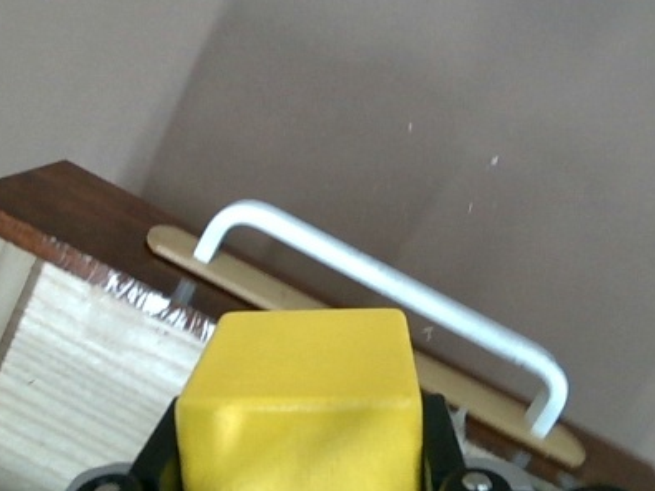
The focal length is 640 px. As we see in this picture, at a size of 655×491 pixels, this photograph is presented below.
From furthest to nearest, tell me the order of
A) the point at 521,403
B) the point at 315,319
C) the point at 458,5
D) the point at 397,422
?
the point at 458,5
the point at 521,403
the point at 315,319
the point at 397,422

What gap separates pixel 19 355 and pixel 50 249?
118mm

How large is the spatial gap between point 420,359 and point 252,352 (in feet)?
0.490

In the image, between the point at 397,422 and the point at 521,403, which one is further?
the point at 521,403

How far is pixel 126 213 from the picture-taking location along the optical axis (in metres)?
0.277

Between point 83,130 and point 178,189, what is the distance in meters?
0.070

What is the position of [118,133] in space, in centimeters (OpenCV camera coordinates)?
(-13.2, -7.1, 40.6)

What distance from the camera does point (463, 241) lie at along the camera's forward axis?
0.406 meters

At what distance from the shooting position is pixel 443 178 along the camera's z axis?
0.394 meters

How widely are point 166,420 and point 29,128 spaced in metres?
0.327

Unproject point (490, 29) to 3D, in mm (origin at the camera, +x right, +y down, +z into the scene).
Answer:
(95, -126, 363)

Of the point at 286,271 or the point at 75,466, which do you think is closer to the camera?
the point at 75,466

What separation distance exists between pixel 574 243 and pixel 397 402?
30.7cm

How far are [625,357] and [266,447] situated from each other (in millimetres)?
358

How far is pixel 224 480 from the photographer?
13.4 centimetres

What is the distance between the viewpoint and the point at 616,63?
1.186 feet

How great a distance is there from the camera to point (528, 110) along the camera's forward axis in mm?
375

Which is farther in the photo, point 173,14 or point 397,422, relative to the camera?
point 173,14

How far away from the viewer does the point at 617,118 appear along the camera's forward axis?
371 millimetres

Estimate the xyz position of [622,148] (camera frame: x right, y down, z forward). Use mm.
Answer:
(178, -59, 377)

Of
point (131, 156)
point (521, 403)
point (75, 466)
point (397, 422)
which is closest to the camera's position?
point (397, 422)

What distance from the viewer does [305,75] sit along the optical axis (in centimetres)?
38.2

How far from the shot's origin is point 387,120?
386 millimetres
